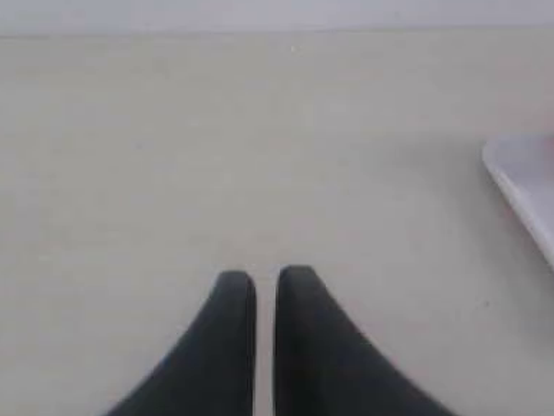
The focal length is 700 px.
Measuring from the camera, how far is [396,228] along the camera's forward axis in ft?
1.394

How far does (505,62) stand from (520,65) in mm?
12

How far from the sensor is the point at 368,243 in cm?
41.4

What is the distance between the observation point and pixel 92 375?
338 mm

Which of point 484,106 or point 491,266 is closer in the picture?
point 491,266

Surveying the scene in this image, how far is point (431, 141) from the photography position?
50.5 centimetres

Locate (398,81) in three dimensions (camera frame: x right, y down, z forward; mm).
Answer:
(101, -106, 583)

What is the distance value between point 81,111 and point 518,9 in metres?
0.415

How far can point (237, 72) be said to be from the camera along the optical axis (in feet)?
1.961

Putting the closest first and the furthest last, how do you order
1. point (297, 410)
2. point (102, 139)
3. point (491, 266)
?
point (297, 410)
point (491, 266)
point (102, 139)

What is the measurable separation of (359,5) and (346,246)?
12.65 inches

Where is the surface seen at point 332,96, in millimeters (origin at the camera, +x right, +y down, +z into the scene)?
(44, -89, 560)

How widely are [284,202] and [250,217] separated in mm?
26

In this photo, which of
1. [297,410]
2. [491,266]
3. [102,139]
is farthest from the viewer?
[102,139]

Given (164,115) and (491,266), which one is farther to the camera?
(164,115)

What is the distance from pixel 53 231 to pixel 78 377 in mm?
117

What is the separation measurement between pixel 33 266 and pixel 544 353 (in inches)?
10.75

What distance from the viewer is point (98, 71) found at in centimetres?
60.2

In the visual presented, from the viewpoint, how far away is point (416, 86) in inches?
22.55

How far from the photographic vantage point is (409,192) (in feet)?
1.490

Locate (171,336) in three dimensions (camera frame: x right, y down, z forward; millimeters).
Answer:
(-53, 64, 357)

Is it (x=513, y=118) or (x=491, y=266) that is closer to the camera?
(x=491, y=266)

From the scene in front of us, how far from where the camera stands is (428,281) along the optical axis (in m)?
0.389
